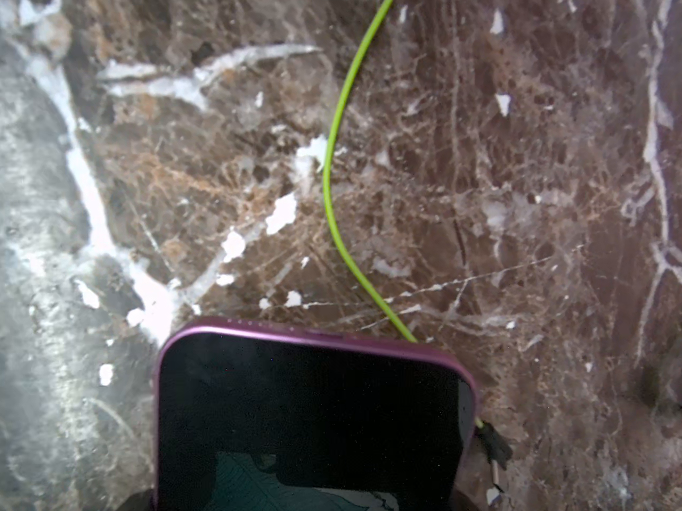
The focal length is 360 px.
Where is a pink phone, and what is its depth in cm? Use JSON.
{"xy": [314, 429], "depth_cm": 8.1}
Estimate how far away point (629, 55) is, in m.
0.153
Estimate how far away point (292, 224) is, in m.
0.127
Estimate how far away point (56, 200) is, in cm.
11.1
